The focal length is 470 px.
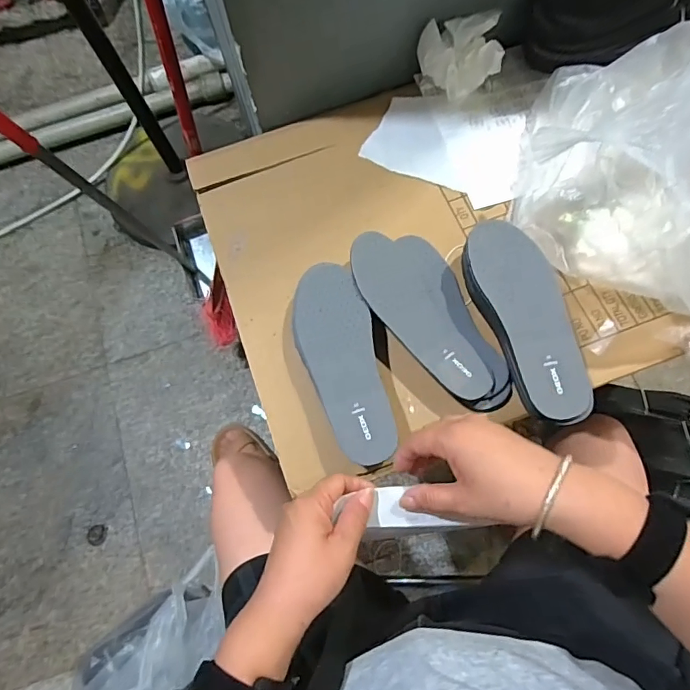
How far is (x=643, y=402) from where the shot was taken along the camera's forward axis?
3.228 feet

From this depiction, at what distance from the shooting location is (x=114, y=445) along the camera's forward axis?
1.052 m

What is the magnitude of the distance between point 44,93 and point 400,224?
4.666 feet

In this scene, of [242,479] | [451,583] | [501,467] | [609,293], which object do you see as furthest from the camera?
[451,583]

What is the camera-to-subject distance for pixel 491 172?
55.3 cm

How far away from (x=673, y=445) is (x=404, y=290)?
63.8 centimetres

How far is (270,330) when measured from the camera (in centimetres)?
50.2

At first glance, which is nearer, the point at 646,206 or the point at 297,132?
the point at 646,206

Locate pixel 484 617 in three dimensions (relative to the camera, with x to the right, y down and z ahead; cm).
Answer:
(11.8, 23.0, 38.6)

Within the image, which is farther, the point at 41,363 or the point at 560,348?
the point at 41,363

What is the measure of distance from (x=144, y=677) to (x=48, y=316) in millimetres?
860

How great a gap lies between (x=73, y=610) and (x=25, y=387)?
0.518 meters

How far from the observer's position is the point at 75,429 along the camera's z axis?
1071 mm

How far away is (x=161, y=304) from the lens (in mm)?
1160

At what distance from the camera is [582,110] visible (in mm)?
484

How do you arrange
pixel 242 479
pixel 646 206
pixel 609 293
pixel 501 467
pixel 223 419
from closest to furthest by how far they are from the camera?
pixel 501 467, pixel 646 206, pixel 609 293, pixel 242 479, pixel 223 419

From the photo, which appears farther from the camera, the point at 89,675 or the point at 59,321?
the point at 59,321

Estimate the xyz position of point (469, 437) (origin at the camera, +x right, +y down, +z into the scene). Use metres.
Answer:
(0.086, 0.064, 0.319)

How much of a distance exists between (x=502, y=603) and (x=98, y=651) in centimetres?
80.4

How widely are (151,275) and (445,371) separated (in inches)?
38.56

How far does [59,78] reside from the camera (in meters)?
1.430

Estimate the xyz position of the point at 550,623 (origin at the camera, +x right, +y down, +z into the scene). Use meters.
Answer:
(0.170, 0.230, 0.378)

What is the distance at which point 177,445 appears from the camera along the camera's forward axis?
1021 millimetres
